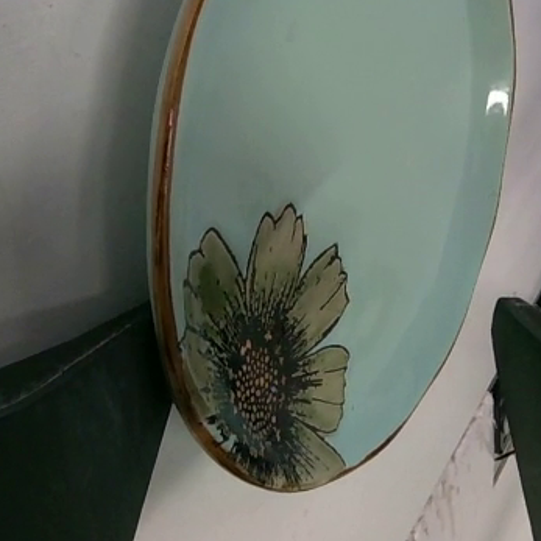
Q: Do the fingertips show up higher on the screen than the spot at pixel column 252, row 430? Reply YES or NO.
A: YES.
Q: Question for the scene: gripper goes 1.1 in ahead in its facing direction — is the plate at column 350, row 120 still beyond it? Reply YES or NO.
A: YES.
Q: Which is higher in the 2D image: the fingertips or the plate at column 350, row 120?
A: The plate at column 350, row 120.
